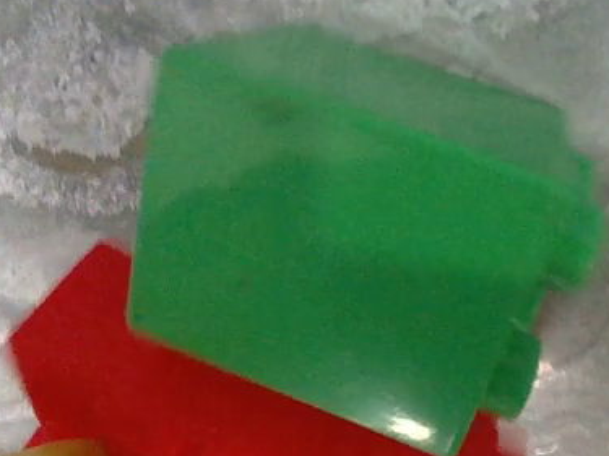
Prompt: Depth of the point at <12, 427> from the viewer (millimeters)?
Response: 138 mm

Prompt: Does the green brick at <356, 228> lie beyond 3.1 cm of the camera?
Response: yes

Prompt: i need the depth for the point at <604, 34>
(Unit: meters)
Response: 0.072 m

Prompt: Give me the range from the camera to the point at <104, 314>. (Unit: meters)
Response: 0.096 m

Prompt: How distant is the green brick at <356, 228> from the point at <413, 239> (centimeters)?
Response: 0.6 cm

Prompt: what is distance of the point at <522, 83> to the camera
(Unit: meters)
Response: 0.077 m

